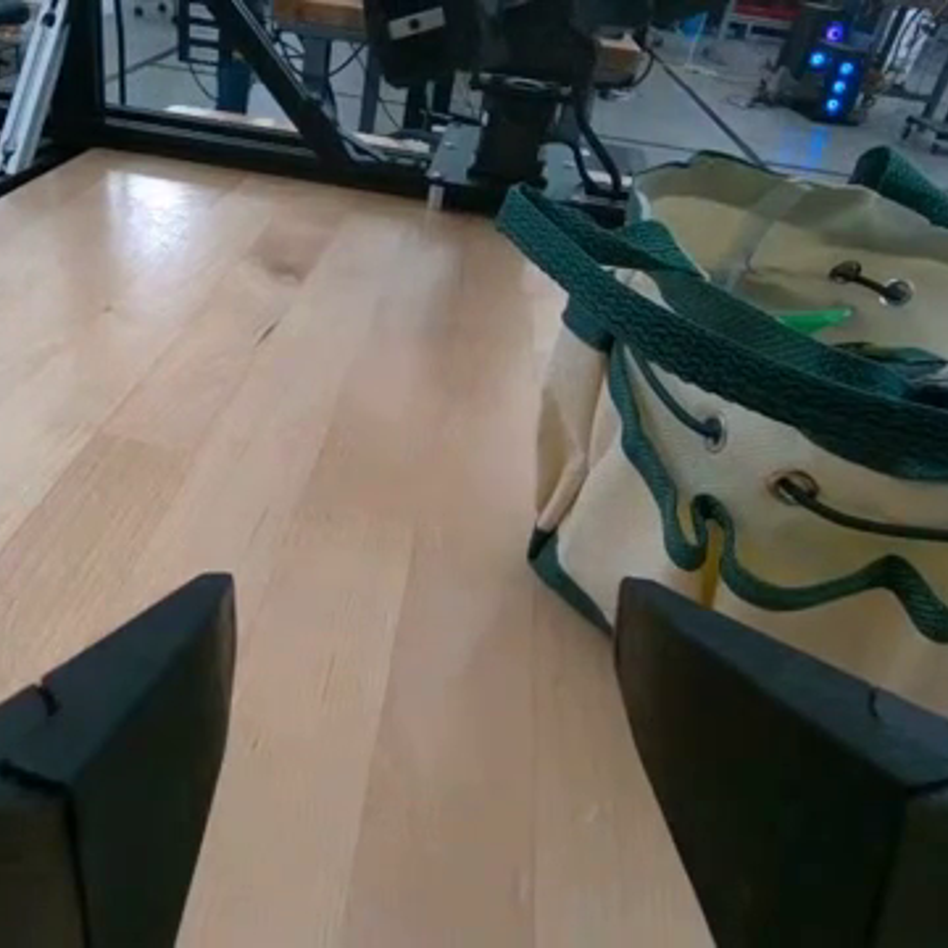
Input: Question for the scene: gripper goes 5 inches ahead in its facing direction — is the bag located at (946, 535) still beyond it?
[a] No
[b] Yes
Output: a
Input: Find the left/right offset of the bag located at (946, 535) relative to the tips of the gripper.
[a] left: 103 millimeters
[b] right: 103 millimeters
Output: b
